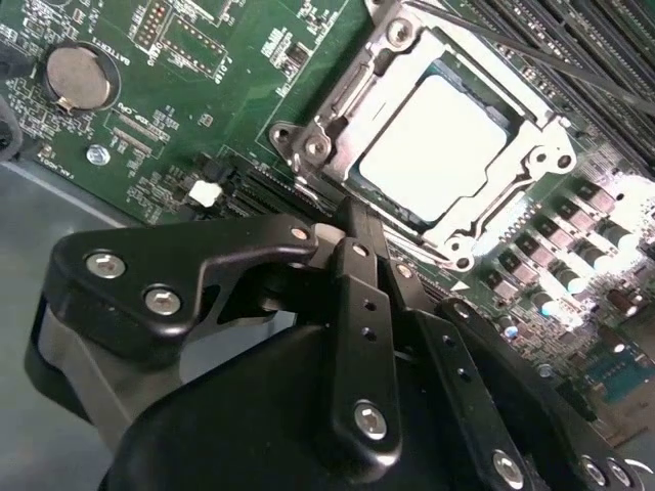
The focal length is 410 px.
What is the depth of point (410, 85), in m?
0.139
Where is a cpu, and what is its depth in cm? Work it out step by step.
Location: (436, 143)
Edges: (397, 203), (475, 103)
Span in the image = √((475 - 397)² + (203 - 103)²) = 127 px
Actual span ≈ 4.4 cm
Depth = focal length × actual span / span in the image = 410 × 4.4 / 127 = 14.2 cm
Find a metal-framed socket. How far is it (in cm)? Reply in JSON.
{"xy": [307, 143], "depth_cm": 14.8}
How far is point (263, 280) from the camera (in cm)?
10.8
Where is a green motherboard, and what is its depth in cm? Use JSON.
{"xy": [204, 92], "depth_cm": 14.5}
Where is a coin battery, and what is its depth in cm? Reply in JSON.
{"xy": [79, 77], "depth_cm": 13.6}
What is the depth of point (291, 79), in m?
0.144
